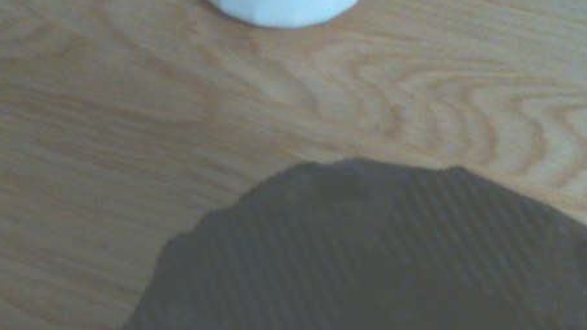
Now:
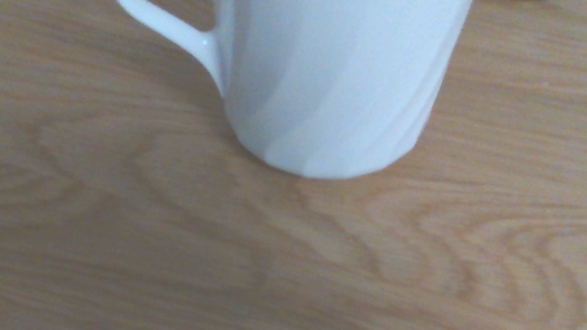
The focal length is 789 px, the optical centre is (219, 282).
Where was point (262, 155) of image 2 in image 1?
[218, 1]
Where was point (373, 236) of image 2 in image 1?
[315, 81]
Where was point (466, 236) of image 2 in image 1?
[398, 84]
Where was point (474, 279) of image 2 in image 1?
[401, 120]
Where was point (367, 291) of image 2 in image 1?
[305, 127]
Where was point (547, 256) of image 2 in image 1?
[468, 103]
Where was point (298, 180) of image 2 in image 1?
[251, 29]
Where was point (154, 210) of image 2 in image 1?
[118, 51]
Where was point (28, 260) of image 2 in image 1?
[0, 89]
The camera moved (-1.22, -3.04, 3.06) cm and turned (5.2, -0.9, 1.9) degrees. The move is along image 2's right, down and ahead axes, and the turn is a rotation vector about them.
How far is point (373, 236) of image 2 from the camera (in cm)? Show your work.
Match in image 1: (315, 81)
Lens distortion: small
With the camera's turn undone = (315, 81) rotated by (-5.2, 0.9, -1.9) degrees = (320, 152)
Shift in y = 152 - 236 = -84 px
Pixels from centre = 152 - 282 = -130 px
Depth = (focal length * move down - pixels from centre * move ahead) / shift = (789 * (-3.04) - (-130) * 3.06) / (-84) = (-2398.56 - (-397.8)) / (-84) = -2000.76 / (-84) = 23.8 cm
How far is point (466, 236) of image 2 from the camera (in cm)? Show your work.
Match in image 1: (398, 84)
Lens distortion: small
With the camera's turn undone = (398, 84) rotated by (-5.2, 0.9, -1.9) degrees = (402, 152)
Shift in y = 152 - 236 = -84 px
Pixels from centre = 152 - 282 = -130 px
Depth = (focal length * move down - pixels from centre * move ahead) / shift = (789 * (-3.04) - (-130) * 3.06) / (-84) = (-2398.56 - (-397.8)) / (-84) = -2000.76 / (-84) = 23.8 cm
